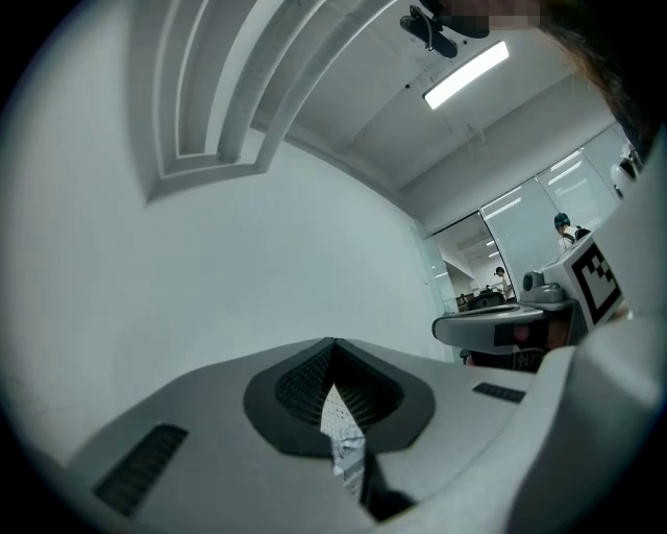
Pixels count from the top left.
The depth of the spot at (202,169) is 0.616 metres.
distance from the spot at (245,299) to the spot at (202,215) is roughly 0.430 metres
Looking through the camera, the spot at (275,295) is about 0.652 metres away.
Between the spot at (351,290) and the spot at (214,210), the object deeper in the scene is the spot at (351,290).
